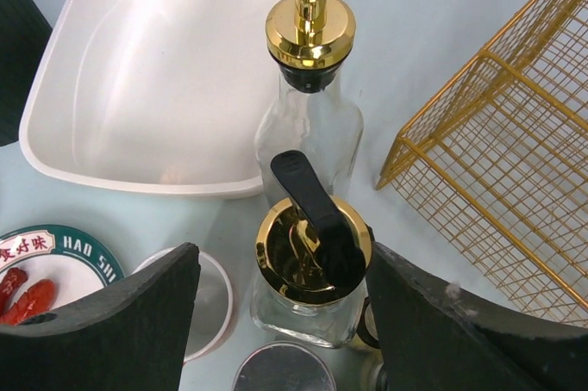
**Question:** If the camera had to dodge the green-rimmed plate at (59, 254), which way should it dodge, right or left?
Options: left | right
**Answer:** right

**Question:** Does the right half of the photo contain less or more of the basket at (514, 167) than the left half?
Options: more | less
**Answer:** more

